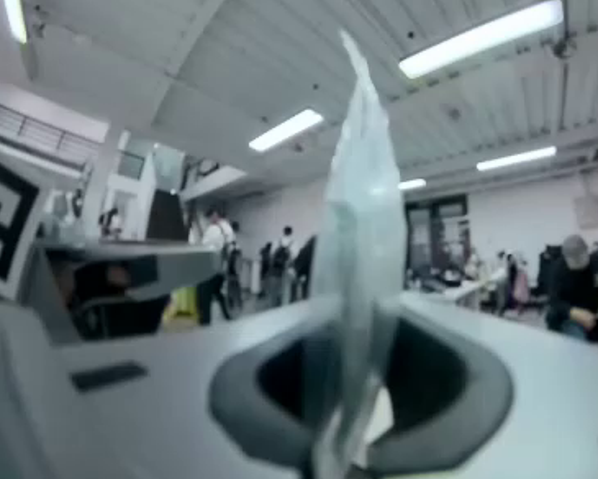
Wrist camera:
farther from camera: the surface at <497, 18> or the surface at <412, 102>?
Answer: It's the surface at <412, 102>.
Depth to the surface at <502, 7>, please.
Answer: 0.88 m, roughly.
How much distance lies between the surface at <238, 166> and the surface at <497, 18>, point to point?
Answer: Around 4.46 m.
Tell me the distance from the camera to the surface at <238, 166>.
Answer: I'd say 4.57 m.
